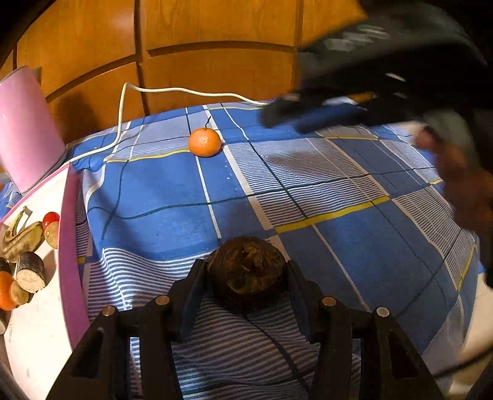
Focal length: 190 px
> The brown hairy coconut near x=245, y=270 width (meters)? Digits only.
0.043
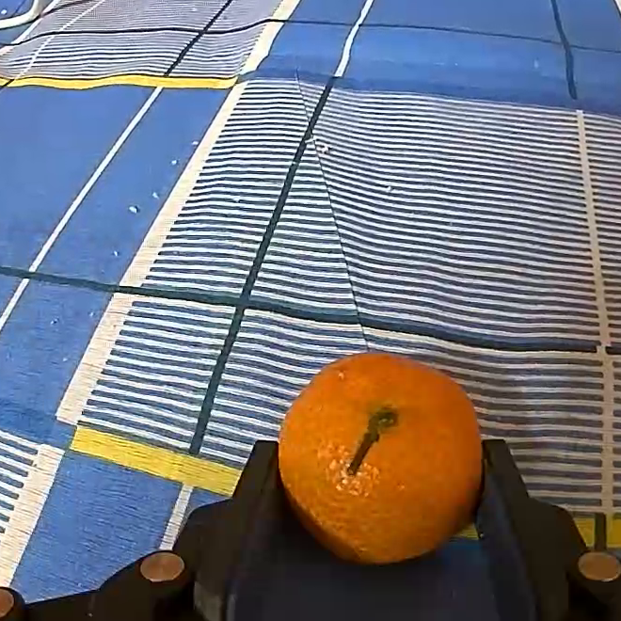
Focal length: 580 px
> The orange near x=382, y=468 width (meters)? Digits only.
0.037
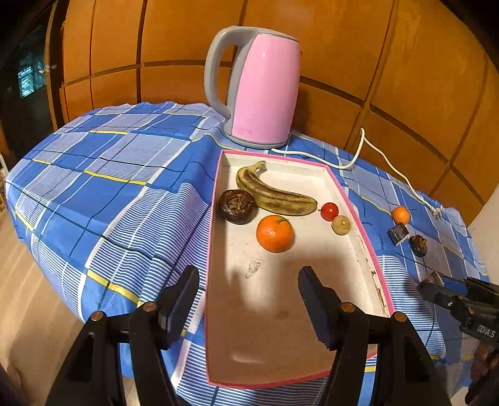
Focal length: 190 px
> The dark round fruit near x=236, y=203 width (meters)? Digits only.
0.041
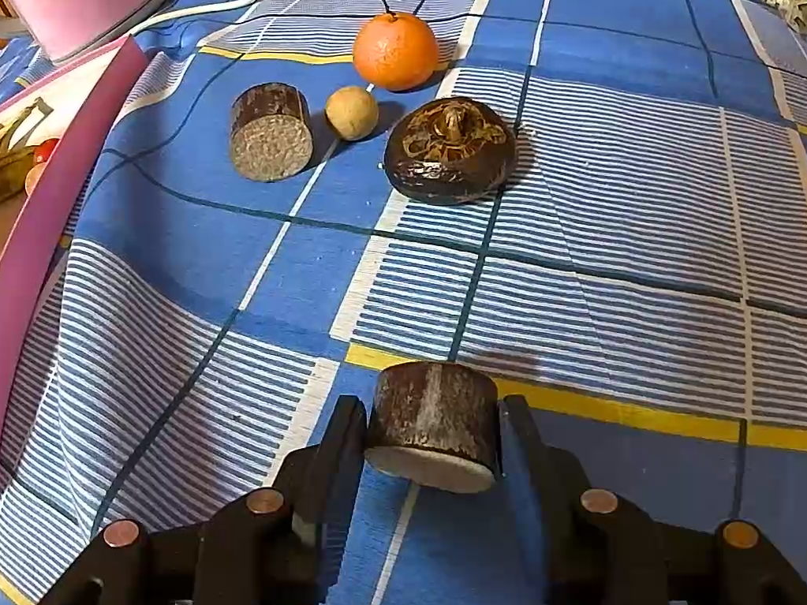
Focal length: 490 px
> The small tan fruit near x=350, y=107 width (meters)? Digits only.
0.021
